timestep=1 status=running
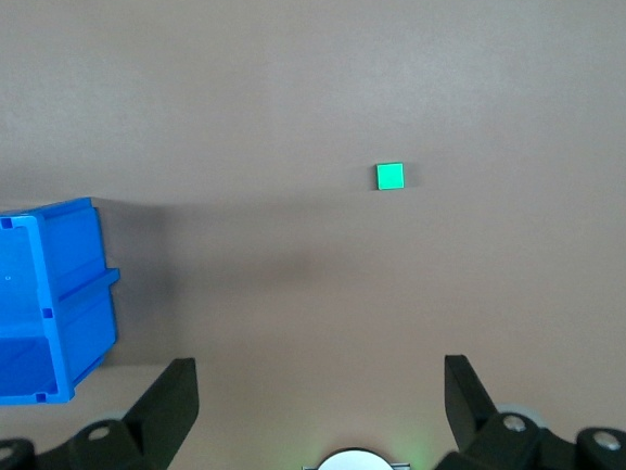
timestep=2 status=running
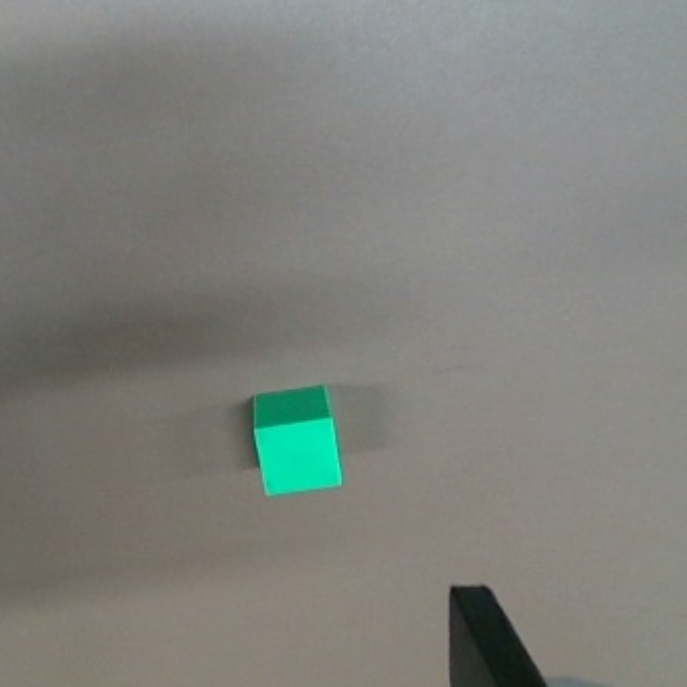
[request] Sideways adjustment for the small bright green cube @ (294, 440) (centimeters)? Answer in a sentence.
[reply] Measured sideways from the fingers, the position of the small bright green cube @ (294, 440) is 2.5cm right.
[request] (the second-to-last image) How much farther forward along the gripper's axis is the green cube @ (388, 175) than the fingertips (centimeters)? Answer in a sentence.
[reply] The fingertips would draw level with the green cube @ (388, 175) after a forward move of 44.0cm.
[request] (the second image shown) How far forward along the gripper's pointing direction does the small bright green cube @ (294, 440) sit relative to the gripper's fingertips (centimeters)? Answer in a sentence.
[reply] In the gripper's forward direction, the gap from the tips to the small bright green cube @ (294, 440) measures 19.6cm.
